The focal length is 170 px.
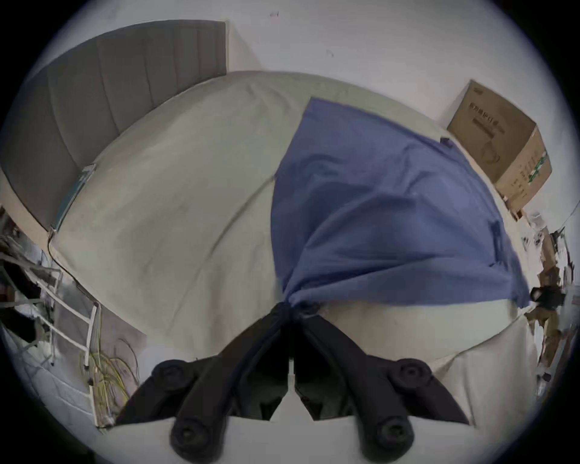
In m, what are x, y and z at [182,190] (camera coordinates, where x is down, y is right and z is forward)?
(-0.044, -0.111, 0.151)

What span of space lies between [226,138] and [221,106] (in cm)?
14.4

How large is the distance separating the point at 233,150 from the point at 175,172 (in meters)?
0.076

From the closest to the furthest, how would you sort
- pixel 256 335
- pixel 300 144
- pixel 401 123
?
pixel 256 335 → pixel 300 144 → pixel 401 123

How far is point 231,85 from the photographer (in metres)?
0.358

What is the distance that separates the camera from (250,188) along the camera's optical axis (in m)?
0.160

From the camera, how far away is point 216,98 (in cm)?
29.6

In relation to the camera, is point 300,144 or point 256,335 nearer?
point 256,335

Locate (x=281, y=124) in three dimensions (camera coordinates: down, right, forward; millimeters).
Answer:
(-171, -14, 236)

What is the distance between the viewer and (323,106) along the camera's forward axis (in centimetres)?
30.0

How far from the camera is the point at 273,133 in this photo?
21.8cm

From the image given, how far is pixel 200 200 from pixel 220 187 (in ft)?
0.080

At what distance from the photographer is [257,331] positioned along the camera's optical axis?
0.072m

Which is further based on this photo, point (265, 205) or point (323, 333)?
point (265, 205)

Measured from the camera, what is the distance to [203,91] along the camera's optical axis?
0.329 meters

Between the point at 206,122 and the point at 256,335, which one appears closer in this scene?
the point at 256,335

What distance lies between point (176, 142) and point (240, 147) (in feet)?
0.356

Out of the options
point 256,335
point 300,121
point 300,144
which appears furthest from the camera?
point 300,121

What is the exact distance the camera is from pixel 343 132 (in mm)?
243

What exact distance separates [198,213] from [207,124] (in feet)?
0.628

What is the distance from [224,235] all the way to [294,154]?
5.14 inches

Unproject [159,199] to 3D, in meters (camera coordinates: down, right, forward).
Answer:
(-0.035, -0.136, 0.144)

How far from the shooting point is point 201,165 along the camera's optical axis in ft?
0.564
